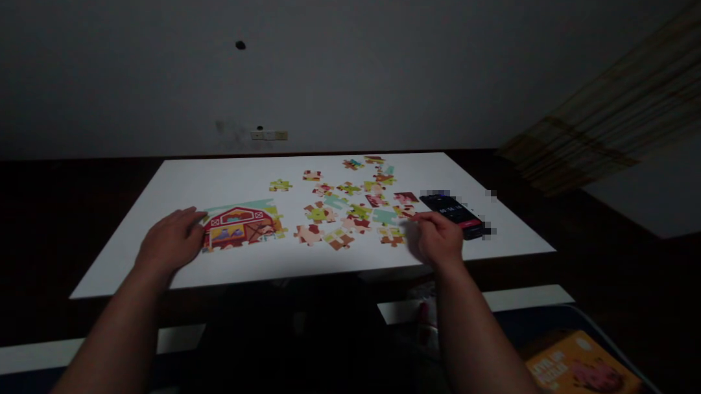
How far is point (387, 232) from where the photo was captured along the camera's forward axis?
17.85 inches

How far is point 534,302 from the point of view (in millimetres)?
725

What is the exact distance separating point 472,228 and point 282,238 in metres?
0.412

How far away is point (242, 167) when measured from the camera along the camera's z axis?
1.876 ft

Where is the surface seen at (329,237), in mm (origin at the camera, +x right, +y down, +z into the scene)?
(-46, 111, 414)

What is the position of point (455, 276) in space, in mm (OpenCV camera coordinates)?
(160, 166, 356)

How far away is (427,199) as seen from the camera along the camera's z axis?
21.60 inches

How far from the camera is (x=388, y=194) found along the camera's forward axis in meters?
0.542

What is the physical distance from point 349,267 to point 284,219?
0.600 ft

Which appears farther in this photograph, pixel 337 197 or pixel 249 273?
pixel 337 197

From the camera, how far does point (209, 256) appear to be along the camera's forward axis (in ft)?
1.094

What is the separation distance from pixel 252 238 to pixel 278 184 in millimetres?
198

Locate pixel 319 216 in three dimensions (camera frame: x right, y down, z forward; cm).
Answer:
(-7.2, 6.0, 44.7)

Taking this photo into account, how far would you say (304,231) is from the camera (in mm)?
414

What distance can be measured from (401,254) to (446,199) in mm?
236

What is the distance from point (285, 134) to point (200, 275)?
127.1 centimetres

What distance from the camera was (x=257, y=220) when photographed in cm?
40.9

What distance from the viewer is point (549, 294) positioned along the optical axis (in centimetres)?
76.4

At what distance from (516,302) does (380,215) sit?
60.5 centimetres
